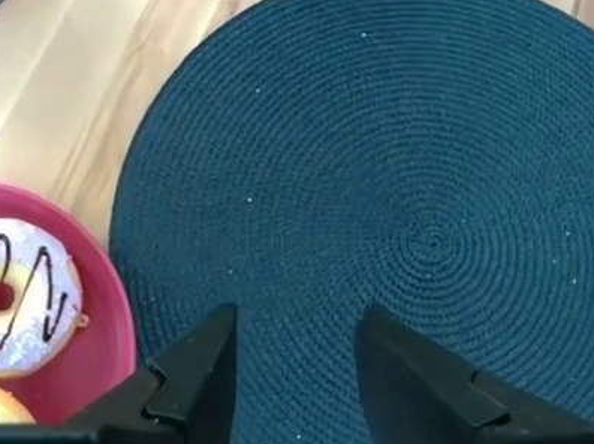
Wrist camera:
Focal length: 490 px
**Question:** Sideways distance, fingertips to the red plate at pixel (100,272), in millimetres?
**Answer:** left by 98

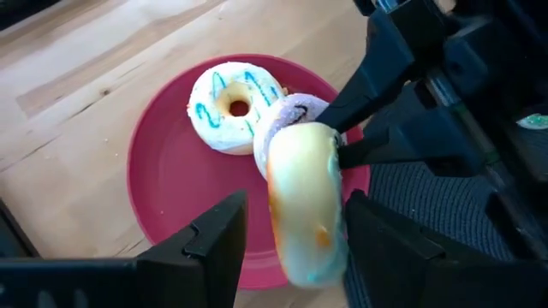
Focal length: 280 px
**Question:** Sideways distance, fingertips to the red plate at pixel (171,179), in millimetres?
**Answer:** left by 101

